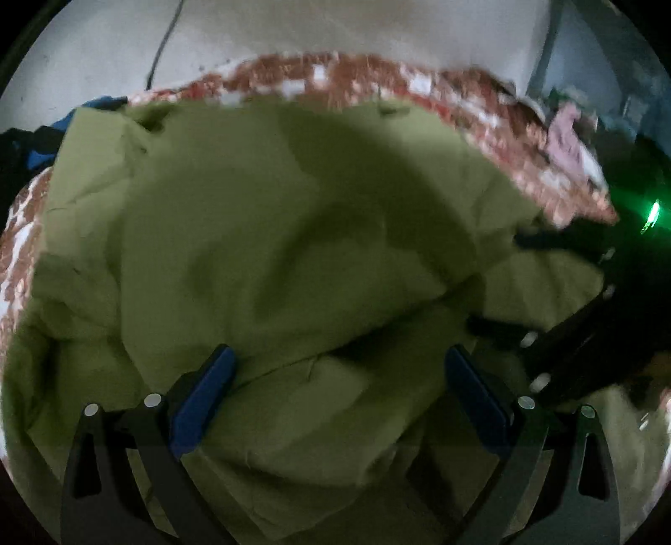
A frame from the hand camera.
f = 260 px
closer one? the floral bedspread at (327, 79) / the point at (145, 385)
The point at (145, 385)
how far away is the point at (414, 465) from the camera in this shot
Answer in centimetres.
Approximately 10.7 cm
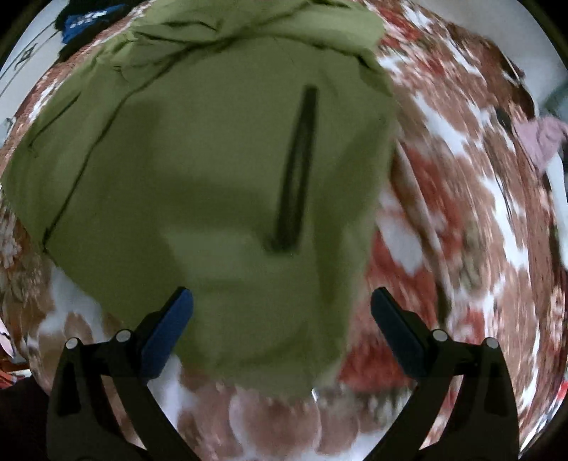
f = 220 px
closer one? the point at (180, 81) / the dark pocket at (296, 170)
The dark pocket at (296, 170)
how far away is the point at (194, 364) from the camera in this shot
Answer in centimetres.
Approximately 13.3 cm
